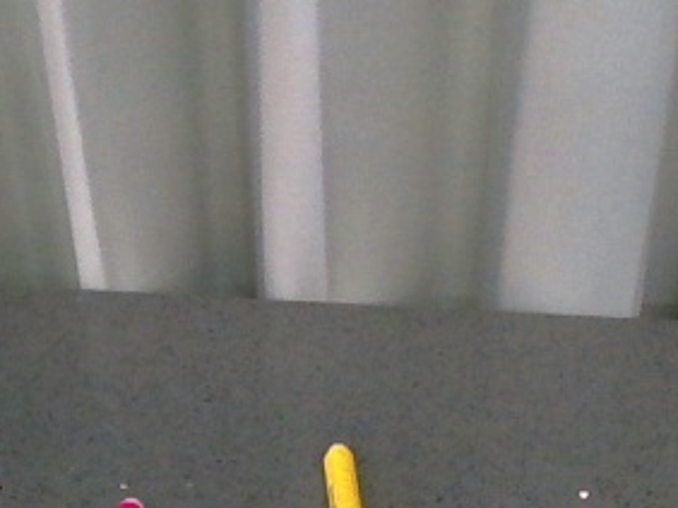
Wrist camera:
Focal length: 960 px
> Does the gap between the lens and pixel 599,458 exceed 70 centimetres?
No.
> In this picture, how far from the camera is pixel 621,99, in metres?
About 0.568 metres.
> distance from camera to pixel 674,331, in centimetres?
About 63.7 centimetres.
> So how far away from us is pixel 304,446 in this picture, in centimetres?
About 53.1 centimetres.
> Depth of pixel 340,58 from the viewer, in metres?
About 0.564 metres.
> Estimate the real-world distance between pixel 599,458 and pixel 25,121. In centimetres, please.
About 43.3 centimetres.
